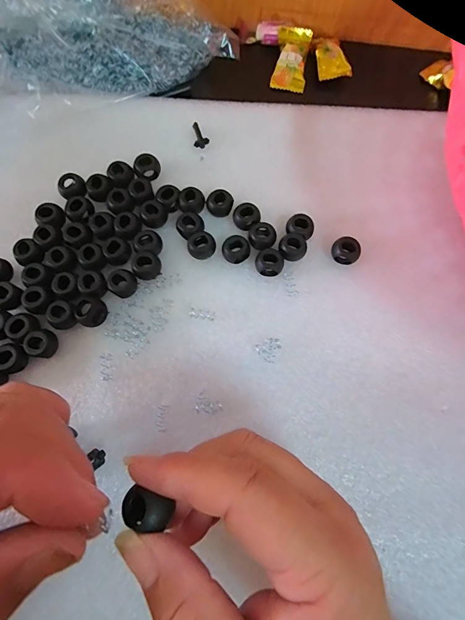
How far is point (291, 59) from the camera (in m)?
0.276
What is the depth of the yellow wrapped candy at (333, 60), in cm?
28.0
